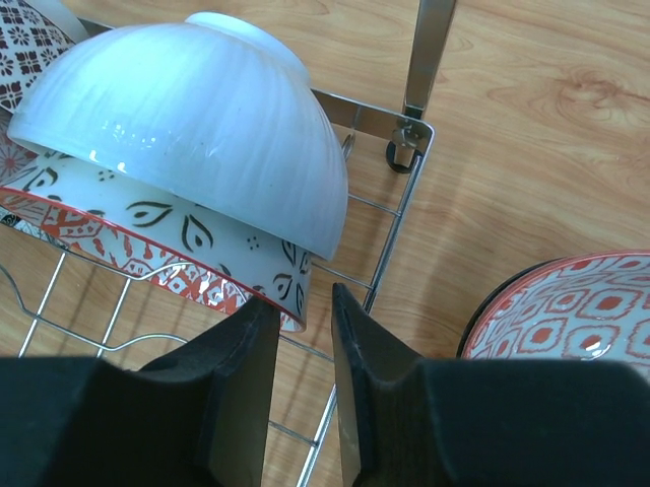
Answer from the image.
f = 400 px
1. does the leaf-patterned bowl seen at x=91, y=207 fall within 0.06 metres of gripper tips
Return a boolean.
False
